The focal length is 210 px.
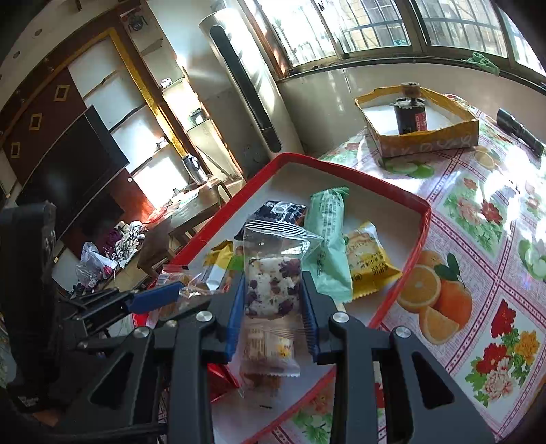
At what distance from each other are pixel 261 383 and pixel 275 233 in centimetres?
12.0

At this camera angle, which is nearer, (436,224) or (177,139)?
(436,224)

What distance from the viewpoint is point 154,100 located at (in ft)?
4.543

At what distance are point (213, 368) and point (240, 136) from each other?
2061mm

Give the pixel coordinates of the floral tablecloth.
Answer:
(478, 239)

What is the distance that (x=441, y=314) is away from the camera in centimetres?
12.3

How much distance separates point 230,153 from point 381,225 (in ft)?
6.218

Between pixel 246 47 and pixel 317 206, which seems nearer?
pixel 317 206

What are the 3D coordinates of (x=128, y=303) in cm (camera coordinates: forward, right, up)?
(13.2, -11.4, -6.3)

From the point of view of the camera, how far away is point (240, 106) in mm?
1759

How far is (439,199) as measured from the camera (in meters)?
0.178

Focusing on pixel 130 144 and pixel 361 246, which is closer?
pixel 361 246

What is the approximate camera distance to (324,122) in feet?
5.418

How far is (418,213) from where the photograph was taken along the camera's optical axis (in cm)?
16.3

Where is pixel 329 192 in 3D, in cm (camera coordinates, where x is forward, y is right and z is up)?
(20.5, 6.0, 3.3)

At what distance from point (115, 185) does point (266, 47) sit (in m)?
1.858

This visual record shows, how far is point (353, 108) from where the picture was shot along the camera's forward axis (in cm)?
130.9

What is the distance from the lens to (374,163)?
0.263m
